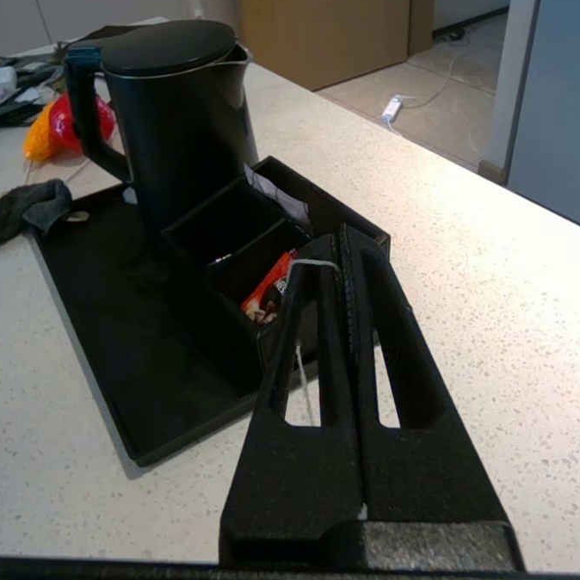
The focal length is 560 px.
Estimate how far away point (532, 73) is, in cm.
152.7
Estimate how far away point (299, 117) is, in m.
0.76
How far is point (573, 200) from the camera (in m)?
1.56
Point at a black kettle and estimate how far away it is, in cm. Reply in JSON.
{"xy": [171, 64], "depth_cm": 44.0}
